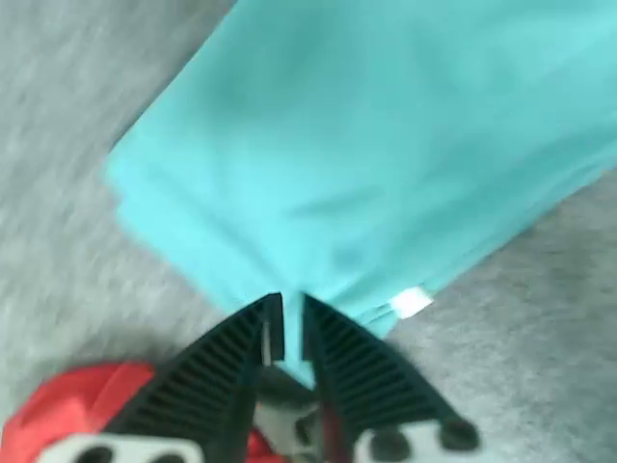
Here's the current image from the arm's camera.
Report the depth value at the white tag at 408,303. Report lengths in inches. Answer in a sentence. The camera is separated from the white tag at 408,303 by 8.2 in.
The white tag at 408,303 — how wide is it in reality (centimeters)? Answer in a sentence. The true width of the white tag at 408,303 is 1.6 cm.
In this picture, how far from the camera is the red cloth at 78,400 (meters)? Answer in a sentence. The red cloth at 78,400 lies at roughly 0.206 m from the camera.
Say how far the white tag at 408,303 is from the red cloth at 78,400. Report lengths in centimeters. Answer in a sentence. The Euclidean distance from the white tag at 408,303 to the red cloth at 78,400 measures 16.3 cm.
